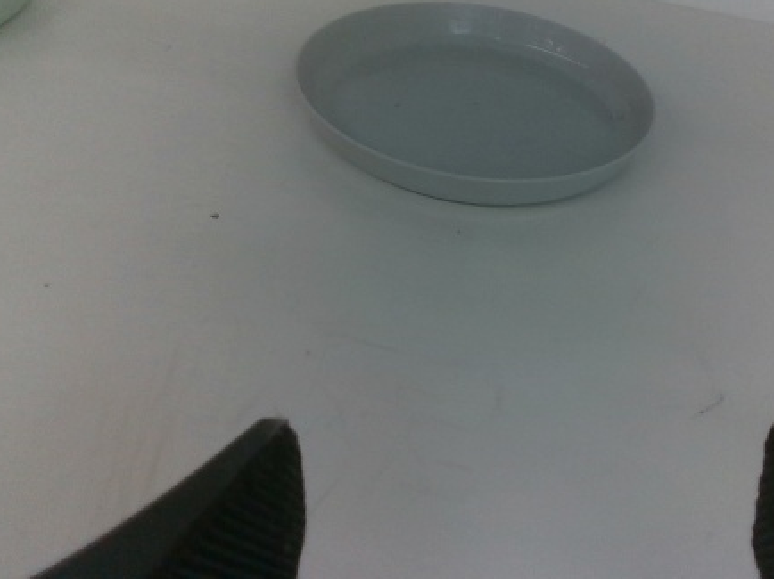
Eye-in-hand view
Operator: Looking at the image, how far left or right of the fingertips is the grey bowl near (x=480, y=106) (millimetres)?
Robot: 14 mm to the left
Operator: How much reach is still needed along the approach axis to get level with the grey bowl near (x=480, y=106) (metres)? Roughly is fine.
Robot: 0.34 m
